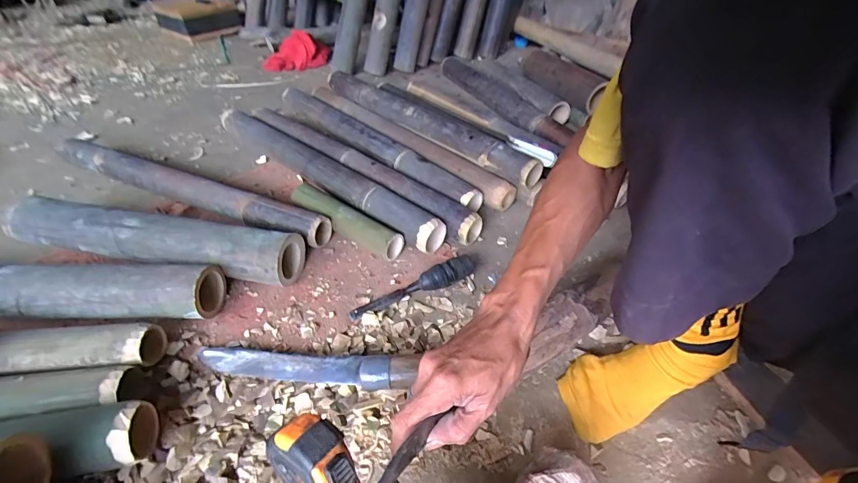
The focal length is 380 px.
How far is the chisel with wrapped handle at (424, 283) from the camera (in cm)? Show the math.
Edge pixels: (349, 313), (480, 259)
Real size ≈ 21.7 cm
Size in the image = √((480 − 349)² + (313 − 259)²) = 142 px
Depth = focal length × real size ÷ size in the image = 380 × 21.7 ÷ 142 = 58.1 cm
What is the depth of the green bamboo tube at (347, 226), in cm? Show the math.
Edge pixels: (292, 192), (401, 252)
Real size ≈ 22.1 cm
Size in the image = √((401 − 292)² + (252 − 192)²) = 124 px
Depth = focal length × real size ÷ size in the image = 380 × 22.1 ÷ 124 = 67.7 cm
